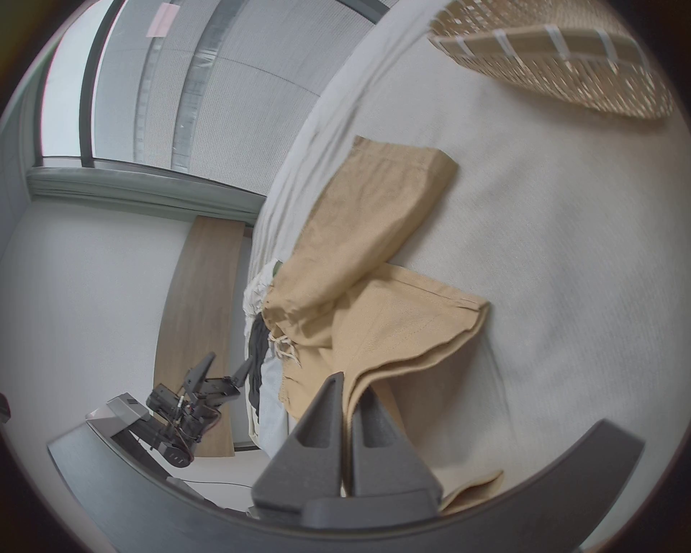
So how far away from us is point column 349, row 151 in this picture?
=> The depth of point column 349, row 151 is 315 mm.
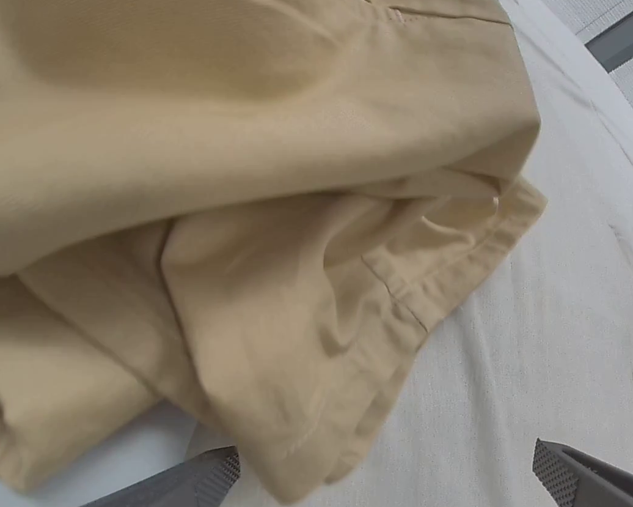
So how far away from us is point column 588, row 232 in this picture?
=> The depth of point column 588, row 232 is 280 mm.
